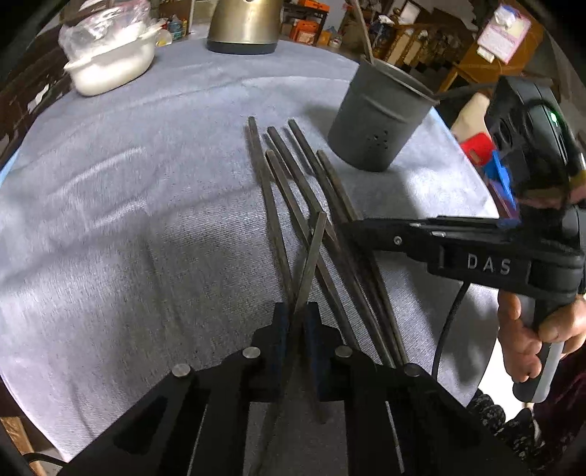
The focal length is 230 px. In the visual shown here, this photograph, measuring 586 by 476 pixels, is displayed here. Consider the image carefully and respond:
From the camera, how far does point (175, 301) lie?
111 mm

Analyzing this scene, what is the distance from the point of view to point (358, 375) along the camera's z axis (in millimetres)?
65

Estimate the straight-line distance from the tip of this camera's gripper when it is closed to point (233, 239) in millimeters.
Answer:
55

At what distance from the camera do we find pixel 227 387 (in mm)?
59

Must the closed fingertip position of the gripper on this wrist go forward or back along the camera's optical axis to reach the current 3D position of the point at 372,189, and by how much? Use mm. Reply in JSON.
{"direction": "forward", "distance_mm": 56}

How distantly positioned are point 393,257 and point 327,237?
0.057 m

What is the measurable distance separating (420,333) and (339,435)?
0.093 m

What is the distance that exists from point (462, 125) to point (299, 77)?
5.731 feet

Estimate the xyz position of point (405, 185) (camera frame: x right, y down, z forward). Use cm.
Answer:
(11.7, -6.8, 20.6)

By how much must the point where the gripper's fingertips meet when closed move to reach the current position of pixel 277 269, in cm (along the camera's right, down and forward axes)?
(-0.9, -2.4, 0.4)

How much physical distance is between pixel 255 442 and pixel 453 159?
1.454 ft

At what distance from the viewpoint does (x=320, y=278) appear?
13.8 centimetres

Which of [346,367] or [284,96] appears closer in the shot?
[346,367]

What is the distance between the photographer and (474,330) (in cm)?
15.5

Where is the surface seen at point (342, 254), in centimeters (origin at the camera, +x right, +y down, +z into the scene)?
(3.3, 0.2, 14.7)

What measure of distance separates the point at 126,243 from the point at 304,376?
136 millimetres

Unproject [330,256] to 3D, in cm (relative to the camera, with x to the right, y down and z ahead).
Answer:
(2.5, 0.3, 14.8)

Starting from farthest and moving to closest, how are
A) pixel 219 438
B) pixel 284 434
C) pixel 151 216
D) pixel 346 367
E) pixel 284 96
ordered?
pixel 284 96, pixel 151 216, pixel 284 434, pixel 346 367, pixel 219 438

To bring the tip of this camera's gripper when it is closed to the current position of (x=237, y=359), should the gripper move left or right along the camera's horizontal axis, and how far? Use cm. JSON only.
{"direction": "left", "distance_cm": 2.0}

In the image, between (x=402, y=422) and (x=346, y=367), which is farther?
(x=346, y=367)

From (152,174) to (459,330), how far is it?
28.6 centimetres

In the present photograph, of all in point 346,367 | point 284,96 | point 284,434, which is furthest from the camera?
point 284,96

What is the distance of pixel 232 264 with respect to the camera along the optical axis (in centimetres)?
12.9

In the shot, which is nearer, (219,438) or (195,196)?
(219,438)

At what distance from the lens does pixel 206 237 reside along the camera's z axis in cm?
13.1

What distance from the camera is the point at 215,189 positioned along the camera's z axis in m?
0.149

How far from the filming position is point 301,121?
0.694 ft
